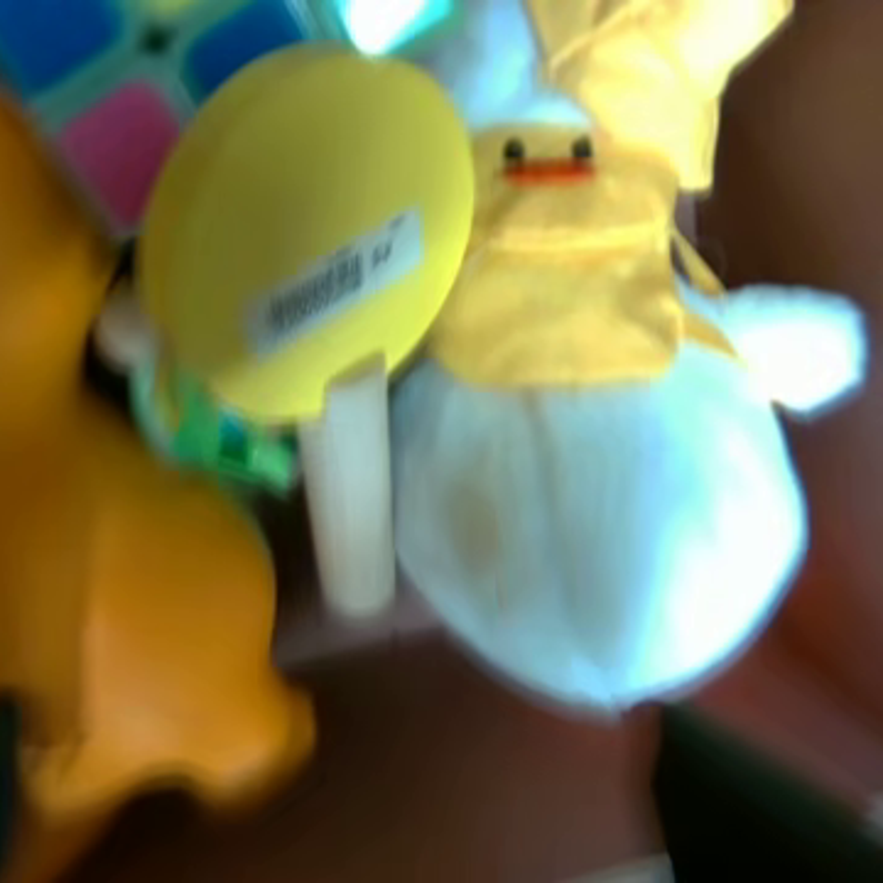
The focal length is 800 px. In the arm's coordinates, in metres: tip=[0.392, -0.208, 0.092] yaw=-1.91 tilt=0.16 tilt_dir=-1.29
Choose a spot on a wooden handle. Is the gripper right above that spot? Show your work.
Wooden handle: pixel (344, 440)
Spot straight below the gripper: (291, 505)
Offset right in the image ≈ 0.007 m
Offset up in the image ≈ 0.024 m
Image right, in the arm's axes = (cos(yaw), sin(yaw)) = (cos(-1.91), sin(-1.91)) = (-0.333, -0.943)
Image up, in the arm's axes = (-sin(yaw), cos(yaw)) = (0.943, -0.333)
Move = offset right · image right + offset up · image up = 0.007 · (-0.333, -0.943) + 0.024 · (0.943, -0.333) = (0.020, -0.015) m
Target = tip + move = (0.392, -0.208) + (0.020, -0.015) = (0.412, -0.223) m
Distance to move = √(0.020² + (-0.015)²) = 0.025 m
Lined up (within 0.02 m)? 0.025 ≥ 0.02, so no
